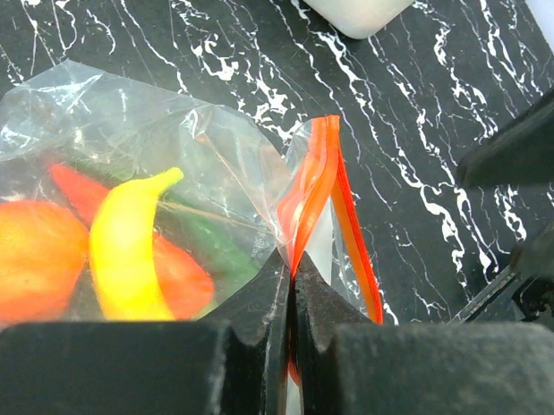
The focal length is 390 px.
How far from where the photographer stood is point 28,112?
0.929 feet

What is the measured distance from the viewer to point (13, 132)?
10.94 inches

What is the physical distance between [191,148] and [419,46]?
31.3 centimetres

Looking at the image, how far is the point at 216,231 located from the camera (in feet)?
0.951

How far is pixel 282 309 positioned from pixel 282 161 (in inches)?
10.14

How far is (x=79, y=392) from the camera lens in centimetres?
3.1

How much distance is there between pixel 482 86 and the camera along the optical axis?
48.8 centimetres

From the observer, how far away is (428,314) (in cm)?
37.6

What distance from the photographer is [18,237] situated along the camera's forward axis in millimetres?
265

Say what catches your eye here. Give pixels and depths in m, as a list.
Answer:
- orange fruit (15, 257): 0.261 m
- yellow banana (126, 252): 0.252 m

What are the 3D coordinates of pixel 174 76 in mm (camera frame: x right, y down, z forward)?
(-85, -110, 330)

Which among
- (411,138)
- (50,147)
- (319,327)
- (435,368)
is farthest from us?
(411,138)

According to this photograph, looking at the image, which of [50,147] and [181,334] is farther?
[50,147]

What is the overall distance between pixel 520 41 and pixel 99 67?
56.6 centimetres

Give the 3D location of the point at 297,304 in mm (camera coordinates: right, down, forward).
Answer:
(5, 25, 100)

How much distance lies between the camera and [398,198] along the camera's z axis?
1.291 ft

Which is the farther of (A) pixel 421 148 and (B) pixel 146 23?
(A) pixel 421 148

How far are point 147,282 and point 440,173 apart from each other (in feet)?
1.078
